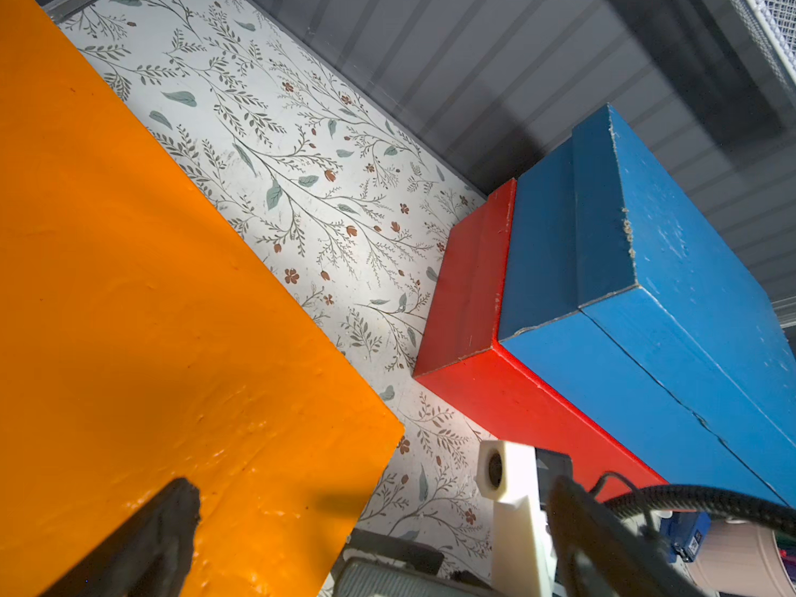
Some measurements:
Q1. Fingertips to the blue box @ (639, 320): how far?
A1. 24.7 cm

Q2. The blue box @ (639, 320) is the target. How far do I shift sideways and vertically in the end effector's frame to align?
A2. right: 18.9 cm, then down: 4.4 cm

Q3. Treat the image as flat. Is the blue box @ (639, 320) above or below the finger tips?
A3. above

